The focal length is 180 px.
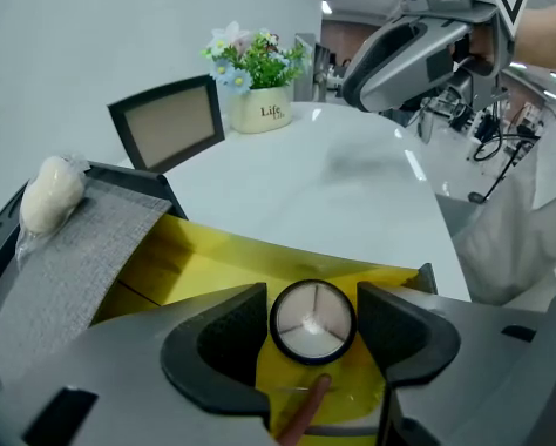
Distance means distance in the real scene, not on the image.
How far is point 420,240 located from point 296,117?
0.356 metres

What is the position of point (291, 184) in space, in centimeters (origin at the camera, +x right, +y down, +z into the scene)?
(1.5, -4.5, 20.7)

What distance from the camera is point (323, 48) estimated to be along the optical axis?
1031mm

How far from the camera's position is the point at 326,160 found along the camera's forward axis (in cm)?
24.0

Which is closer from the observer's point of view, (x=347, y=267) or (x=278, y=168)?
(x=347, y=267)

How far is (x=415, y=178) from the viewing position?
20.5cm

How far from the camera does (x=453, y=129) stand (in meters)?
2.257

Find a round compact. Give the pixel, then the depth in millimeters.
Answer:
[313, 322], 88 millimeters

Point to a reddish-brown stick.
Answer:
(303, 416)

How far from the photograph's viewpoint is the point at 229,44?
7.26 inches

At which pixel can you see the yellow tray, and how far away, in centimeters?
(201, 263), 14.1 centimeters

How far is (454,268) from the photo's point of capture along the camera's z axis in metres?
0.120

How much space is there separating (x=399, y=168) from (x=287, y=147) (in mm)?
182

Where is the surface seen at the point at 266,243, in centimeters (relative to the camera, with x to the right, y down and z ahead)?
(-0.6, 1.2, 10.1)

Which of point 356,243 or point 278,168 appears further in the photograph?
point 278,168

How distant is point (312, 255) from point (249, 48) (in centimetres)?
30.3

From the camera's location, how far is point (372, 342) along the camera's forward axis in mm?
75

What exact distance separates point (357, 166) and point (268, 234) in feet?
0.543

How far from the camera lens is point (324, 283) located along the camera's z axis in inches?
3.88

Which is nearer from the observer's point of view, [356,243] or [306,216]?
[356,243]
